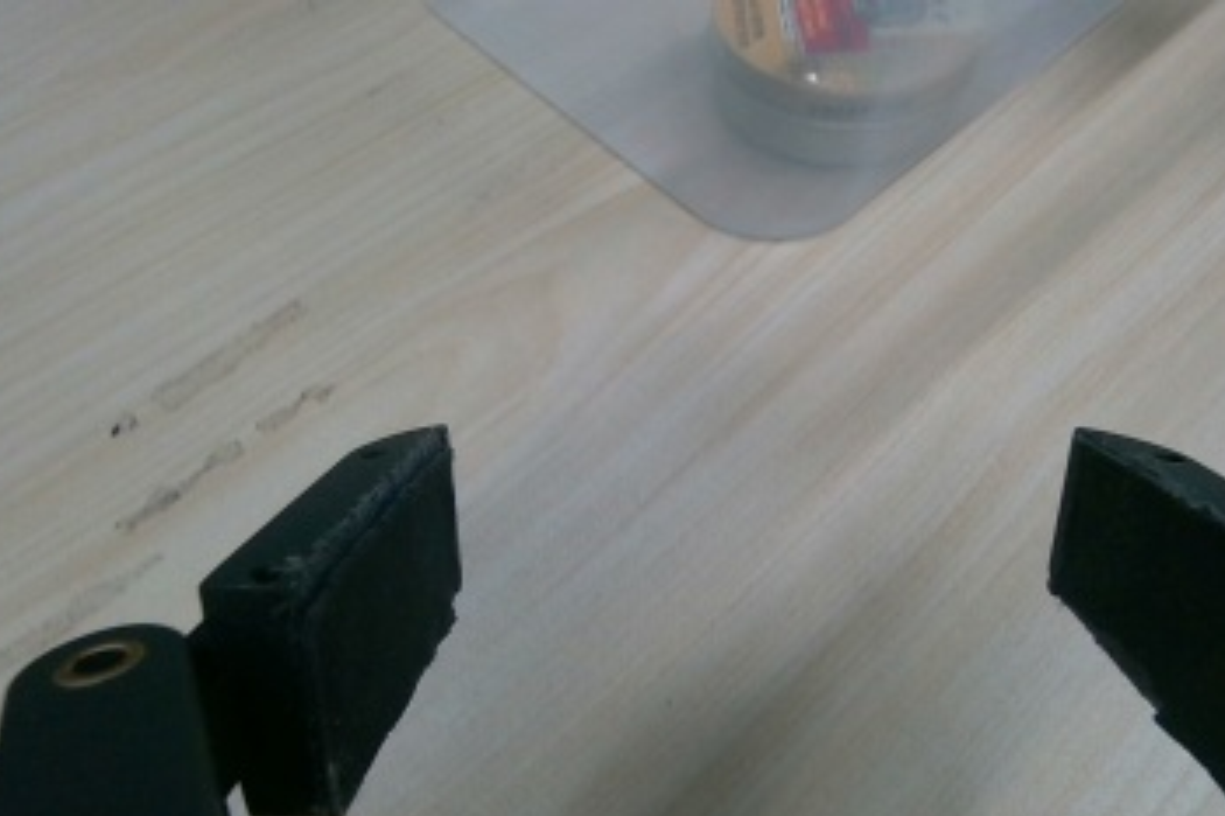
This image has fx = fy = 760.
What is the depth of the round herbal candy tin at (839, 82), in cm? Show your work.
Physical span: about 7.1 cm
Edges: (719, 82), (964, 82)
Span in the image = 964 - 719 = 245 px
Distance from the camera = focal length * physical span / span in the image = 760 * 7.1 / 245 = 22.0 cm
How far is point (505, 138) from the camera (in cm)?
21.3
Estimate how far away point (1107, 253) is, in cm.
18.9
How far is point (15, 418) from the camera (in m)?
0.174
